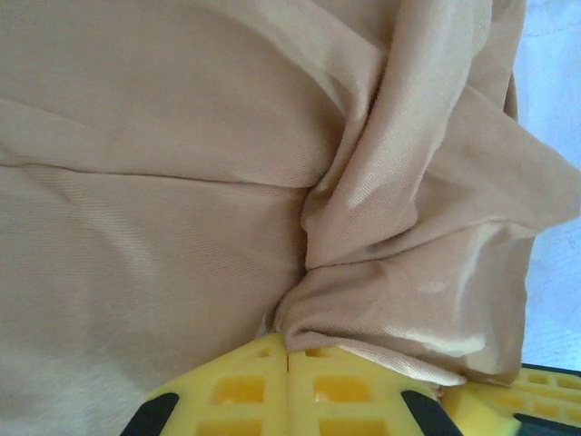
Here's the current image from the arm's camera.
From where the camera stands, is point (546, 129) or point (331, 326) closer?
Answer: That would be point (331, 326).
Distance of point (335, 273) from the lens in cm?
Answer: Somewhere near 9.8 centimeters.
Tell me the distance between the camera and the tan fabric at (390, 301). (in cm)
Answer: Close to 9.6 centimeters.
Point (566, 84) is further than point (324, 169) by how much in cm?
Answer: Close to 11.4 centimeters.
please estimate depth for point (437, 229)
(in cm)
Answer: Point (437, 229) sits about 10.7 centimeters away.
